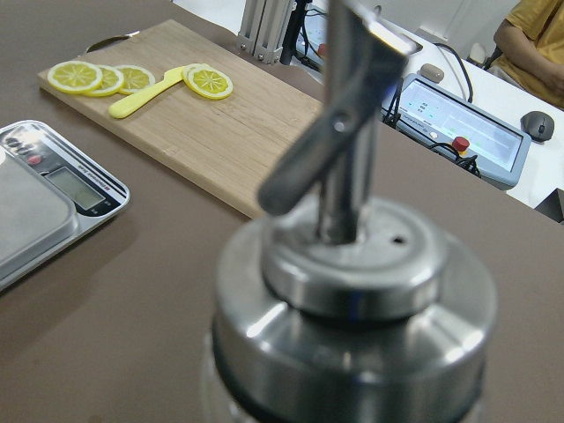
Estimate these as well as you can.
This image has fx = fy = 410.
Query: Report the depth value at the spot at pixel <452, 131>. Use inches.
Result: approx. 31.7 in
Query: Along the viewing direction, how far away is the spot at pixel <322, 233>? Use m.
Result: approx. 0.145 m
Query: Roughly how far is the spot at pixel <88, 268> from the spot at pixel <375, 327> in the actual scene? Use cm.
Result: approx. 29.1 cm
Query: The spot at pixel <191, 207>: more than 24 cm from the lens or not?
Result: yes
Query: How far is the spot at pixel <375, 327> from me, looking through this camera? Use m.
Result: approx. 0.132 m
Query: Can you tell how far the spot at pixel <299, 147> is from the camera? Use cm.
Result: approx. 12.6 cm
